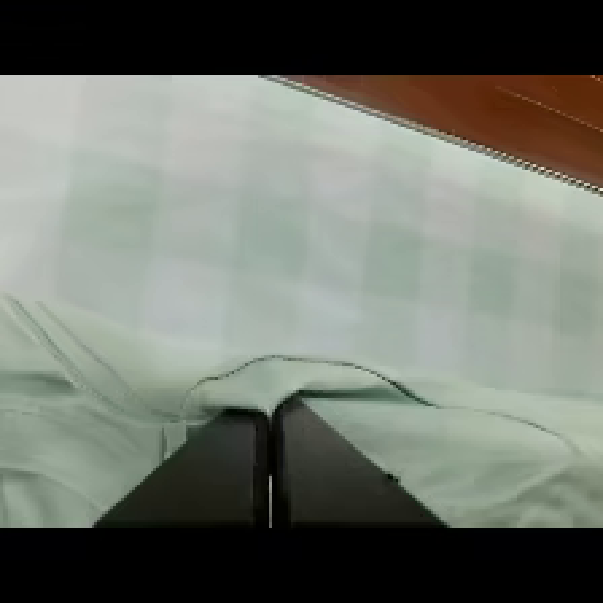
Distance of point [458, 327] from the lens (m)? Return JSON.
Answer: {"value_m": 0.387}
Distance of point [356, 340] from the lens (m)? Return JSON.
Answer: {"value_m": 0.351}
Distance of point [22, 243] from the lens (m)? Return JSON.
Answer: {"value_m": 0.270}
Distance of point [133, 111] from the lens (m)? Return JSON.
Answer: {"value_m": 0.295}
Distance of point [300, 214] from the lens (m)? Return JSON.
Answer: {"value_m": 0.335}
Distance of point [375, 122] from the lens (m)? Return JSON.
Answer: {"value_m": 0.361}
